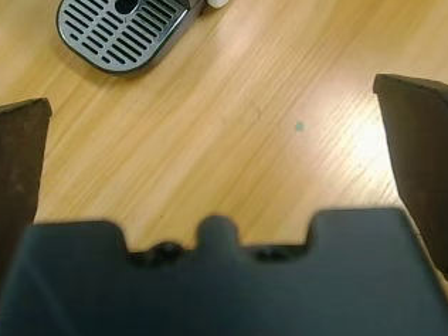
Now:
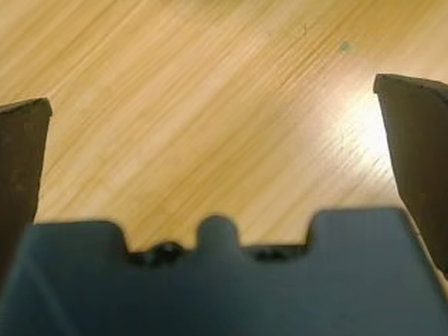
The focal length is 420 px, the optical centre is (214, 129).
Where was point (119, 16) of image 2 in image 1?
[71, 119]
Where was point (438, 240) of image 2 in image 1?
on the gripper
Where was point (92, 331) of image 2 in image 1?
on the gripper
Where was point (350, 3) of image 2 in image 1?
[301, 81]
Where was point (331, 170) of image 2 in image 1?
hidden
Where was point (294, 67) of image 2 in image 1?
[252, 153]
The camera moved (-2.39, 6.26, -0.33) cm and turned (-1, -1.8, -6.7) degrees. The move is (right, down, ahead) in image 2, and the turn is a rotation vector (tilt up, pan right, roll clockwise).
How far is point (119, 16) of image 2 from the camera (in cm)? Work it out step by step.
Same point in image 1: (71, 119)
Lens distortion: small
With the camera's turn undone = (71, 119) rotated by (1, 1.8, 6.7) degrees = (88, 96)
Parallax in y = 96 - 16 = 80 px
Pixels from centre = 96 - 129 = -33 px
Depth = (focal length · move down - pixels from centre · move ahead) / parallax = (420 · 6.26 - (-33) · (-0.33)) / 80 = (2629.2 - 10.89) / 80 = 2618.31 / 80 = 32.7 cm
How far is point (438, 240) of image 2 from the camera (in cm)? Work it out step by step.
Same point in image 1: it moves with the camera, so can't triangulate
Estimated depth ≈ 9.1 cm
